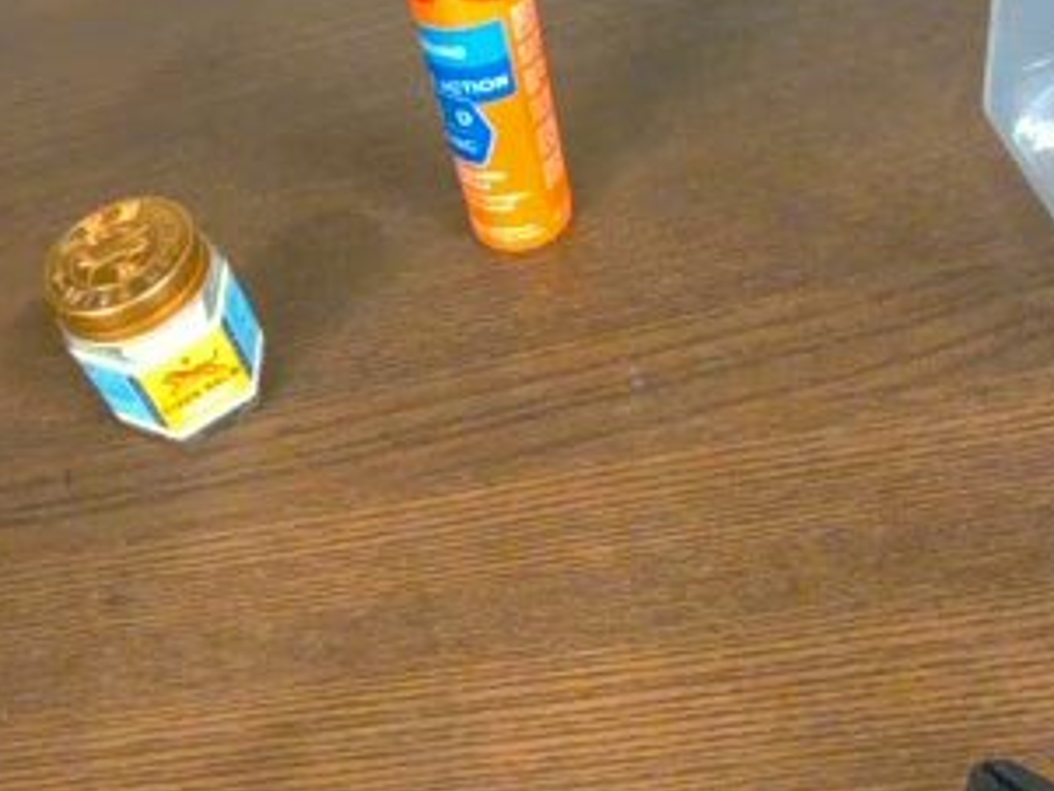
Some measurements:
1. Could a parallel gripper set to 2.5 inches close around the jar? True or false?
true
2. How much distance separates the camera from the jar, in inches? Digits only.
10.3
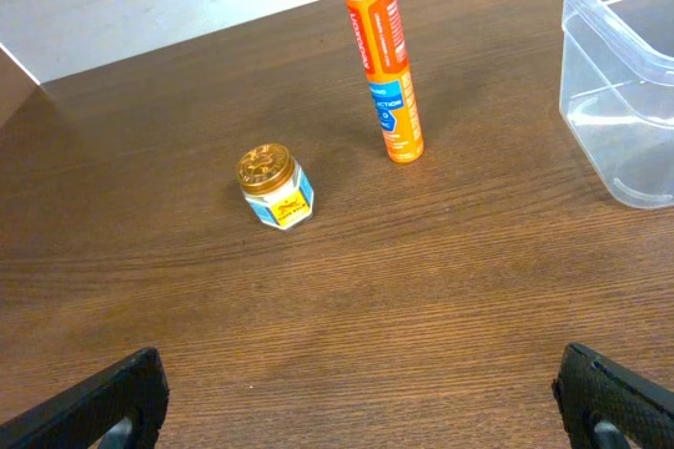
3. Could a parallel gripper set to 3.8 inches close around the small jar? True or false?
true
4. How much distance separates the camera from the small jar, in inches? Digits only.
10.3
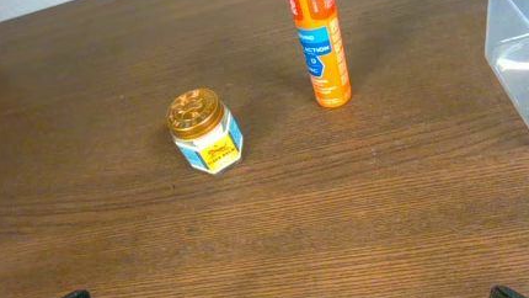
5. How much distance separates the camera from the orange tube, in inches? Digits only.
10.7
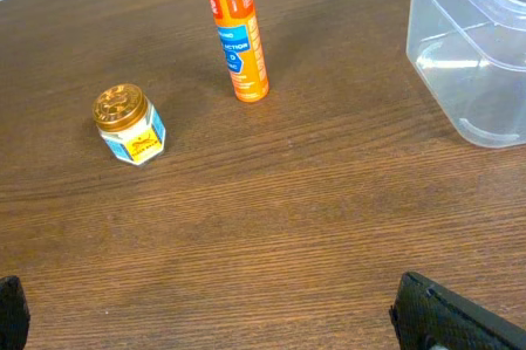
6. How much distance separates the camera from the container located at [243, 47], in inches? Digits only.
10.5
